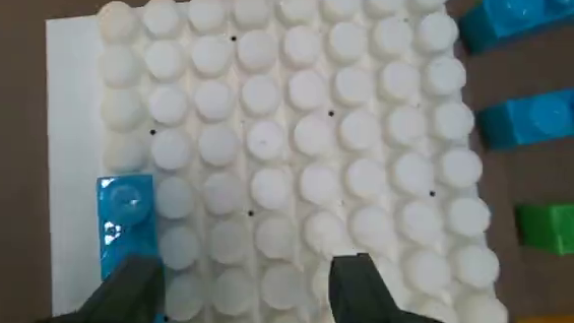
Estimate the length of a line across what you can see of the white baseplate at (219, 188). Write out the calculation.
Actual size ≈ 29.5 cm
Edges: (51, 204), (480, 165)
Size in the image = √((480 - 51)² + (204 - 165)²) = 431 px
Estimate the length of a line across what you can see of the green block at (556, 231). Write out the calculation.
Actual size ≈ 3.1 cm
Edges: (556, 204), (557, 253)
Size in the image = √((557 - 556)² + (253 - 204)²) = 49 px
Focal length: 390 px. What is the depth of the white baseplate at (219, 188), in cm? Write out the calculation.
Depth = focal length × actual size / size in the image = 390 × 29.5 / 431 = 26.7 cm
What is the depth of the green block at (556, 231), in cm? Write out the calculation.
Depth = focal length × actual size / size in the image = 390 × 3.1 / 49 = 24.7 cm
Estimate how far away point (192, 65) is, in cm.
27.3
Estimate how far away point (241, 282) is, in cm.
24.6
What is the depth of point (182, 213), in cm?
25.3
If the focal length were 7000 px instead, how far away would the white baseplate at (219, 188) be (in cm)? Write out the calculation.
Depth = focal length × actual size / size in the image = 7000 × 29.5 / 431 = 479.1 cm
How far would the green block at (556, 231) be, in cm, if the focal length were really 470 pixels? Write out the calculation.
Depth = focal length × actual size / size in the image = 470 × 3.1 / 49 = 29.7 cm
